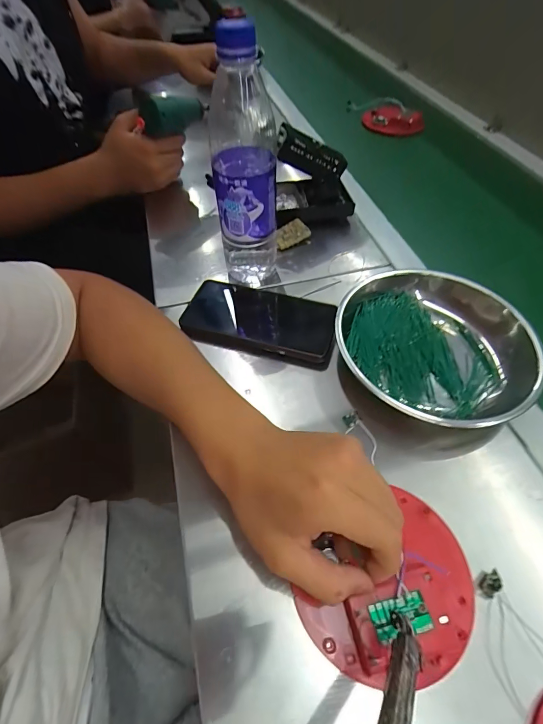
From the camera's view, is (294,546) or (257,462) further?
(257,462)

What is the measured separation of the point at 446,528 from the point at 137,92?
1.000 m

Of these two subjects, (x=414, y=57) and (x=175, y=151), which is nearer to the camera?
(x=175, y=151)

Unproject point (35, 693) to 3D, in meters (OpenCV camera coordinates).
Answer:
(-0.181, 0.254, 0.270)

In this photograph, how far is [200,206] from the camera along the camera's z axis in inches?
24.10

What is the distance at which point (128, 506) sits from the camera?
0.437 metres

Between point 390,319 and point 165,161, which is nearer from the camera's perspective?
point 390,319

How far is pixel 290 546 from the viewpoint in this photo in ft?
0.669

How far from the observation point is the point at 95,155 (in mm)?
528

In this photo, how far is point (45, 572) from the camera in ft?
1.065

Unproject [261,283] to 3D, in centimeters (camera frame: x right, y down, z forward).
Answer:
(-1.2, -9.8, 43.8)

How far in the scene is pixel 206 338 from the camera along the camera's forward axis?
381mm

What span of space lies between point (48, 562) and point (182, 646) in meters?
0.151

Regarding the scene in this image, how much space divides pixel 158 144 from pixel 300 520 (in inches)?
21.46

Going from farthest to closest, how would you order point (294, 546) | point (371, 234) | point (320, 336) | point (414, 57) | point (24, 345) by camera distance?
point (414, 57)
point (371, 234)
point (320, 336)
point (24, 345)
point (294, 546)

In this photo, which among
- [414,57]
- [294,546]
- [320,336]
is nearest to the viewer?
[294,546]

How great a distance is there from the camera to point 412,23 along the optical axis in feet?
2.493

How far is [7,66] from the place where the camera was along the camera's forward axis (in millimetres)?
544

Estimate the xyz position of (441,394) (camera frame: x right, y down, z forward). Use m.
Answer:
(0.164, 0.031, 0.339)

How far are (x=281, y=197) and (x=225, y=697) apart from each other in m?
0.671

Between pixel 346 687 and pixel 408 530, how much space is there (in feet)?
0.457

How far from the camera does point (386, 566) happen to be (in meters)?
0.197

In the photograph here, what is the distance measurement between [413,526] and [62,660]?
31.2cm
